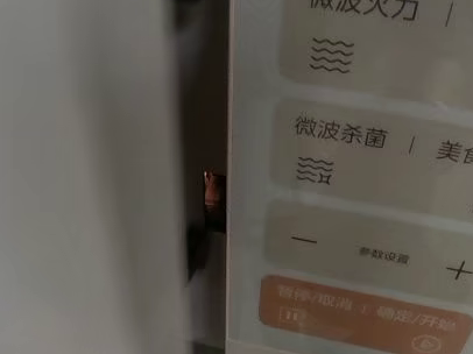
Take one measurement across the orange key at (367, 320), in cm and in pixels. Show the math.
Actual size ≈ 5.9 cm
Edge pixels: (260, 299), (467, 341)
Size in pixels = √((467 - 260)² + (341 - 299)²) = 211 px
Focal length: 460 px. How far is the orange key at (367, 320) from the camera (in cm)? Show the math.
Distance from the camera = focal length · actual size / size in pixels = 460 · 5.9 / 211 = 12.9 cm
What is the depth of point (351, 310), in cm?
12.8
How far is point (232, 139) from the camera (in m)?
0.103
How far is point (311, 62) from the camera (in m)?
0.089
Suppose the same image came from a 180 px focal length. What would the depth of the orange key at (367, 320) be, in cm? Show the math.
Distance from the camera = focal length · actual size / size in pixels = 180 · 5.9 / 211 = 5.0 cm
